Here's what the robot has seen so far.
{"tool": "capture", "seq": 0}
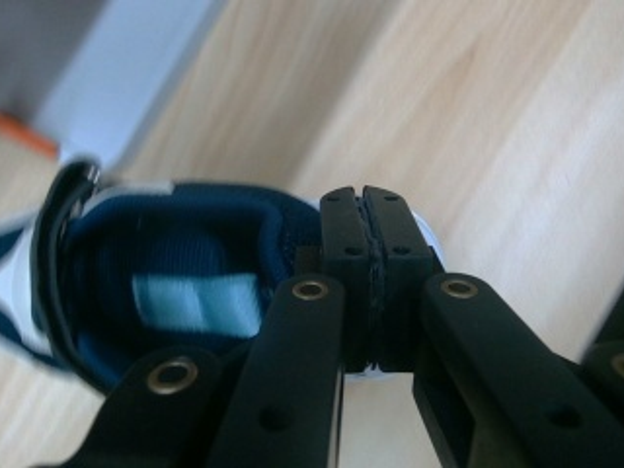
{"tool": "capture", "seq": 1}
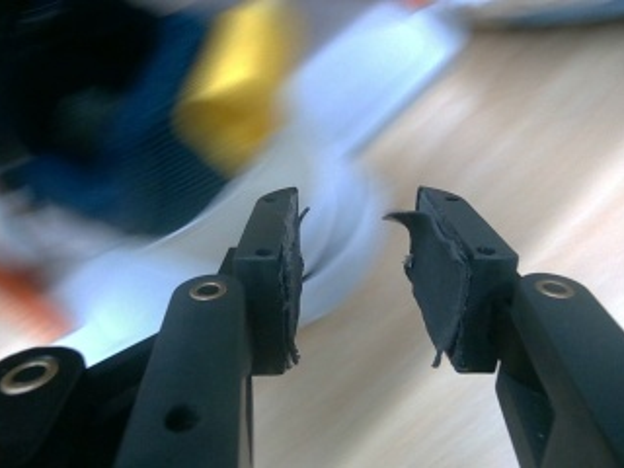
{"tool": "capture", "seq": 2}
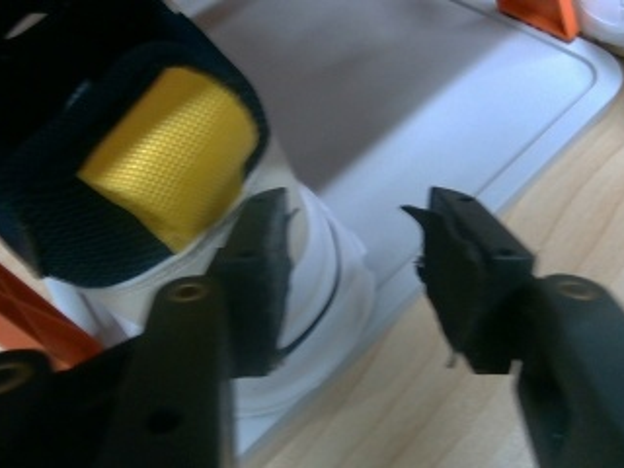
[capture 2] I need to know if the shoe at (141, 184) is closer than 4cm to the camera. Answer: No.
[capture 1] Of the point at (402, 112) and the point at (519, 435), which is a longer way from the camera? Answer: point at (402, 112)
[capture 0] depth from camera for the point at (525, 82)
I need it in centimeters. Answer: 21.1
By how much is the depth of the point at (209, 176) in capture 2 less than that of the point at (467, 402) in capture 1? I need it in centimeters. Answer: 5.6
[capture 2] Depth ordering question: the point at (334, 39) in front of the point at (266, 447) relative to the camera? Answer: No.
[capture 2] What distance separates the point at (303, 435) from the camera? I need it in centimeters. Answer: 14.3
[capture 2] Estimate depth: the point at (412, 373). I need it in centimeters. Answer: 14.5
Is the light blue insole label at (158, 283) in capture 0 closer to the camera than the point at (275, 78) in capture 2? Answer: Yes.
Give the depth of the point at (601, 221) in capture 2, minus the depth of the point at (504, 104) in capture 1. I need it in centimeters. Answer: -4.6
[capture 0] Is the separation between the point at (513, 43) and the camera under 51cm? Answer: Yes.
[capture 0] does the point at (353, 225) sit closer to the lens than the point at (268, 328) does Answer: No.
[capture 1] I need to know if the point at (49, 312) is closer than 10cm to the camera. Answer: No.
